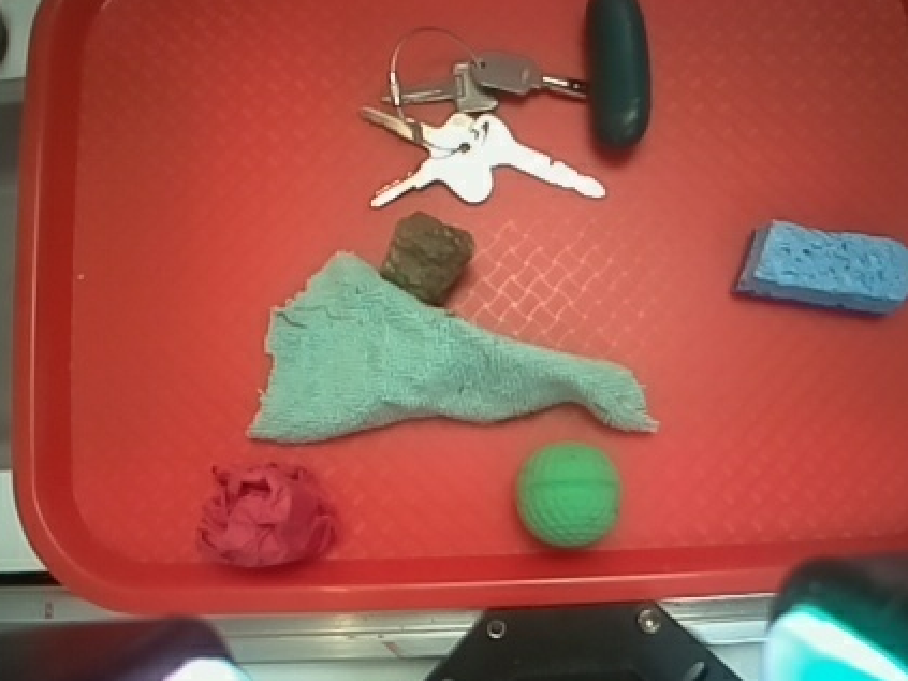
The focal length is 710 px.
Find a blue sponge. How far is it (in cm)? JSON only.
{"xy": [829, 267], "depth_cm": 31.9}
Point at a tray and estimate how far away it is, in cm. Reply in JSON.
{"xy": [164, 147], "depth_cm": 33.4}
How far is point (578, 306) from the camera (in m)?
0.329
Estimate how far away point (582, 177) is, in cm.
33.3
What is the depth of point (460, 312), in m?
0.328
